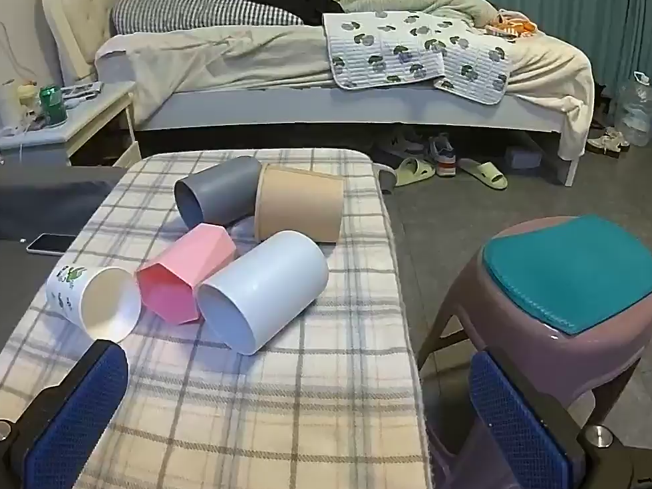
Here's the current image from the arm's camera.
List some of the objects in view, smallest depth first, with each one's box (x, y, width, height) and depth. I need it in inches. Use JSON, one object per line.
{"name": "white cup", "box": [196, 230, 133, 125], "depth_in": 11.9}
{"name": "white cup", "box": [45, 264, 96, 79], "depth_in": 13.5}
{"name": "pink cup", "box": [136, 224, 100, 100], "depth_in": 13.5}
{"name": "beige cup", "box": [255, 166, 90, 77], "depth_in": 16.3}
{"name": "dark gray cup", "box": [174, 156, 87, 73], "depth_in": 18.0}
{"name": "smartphone", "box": [26, 233, 51, 23], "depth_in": 30.9}
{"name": "green can", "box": [39, 85, 28, 41], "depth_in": 36.8}

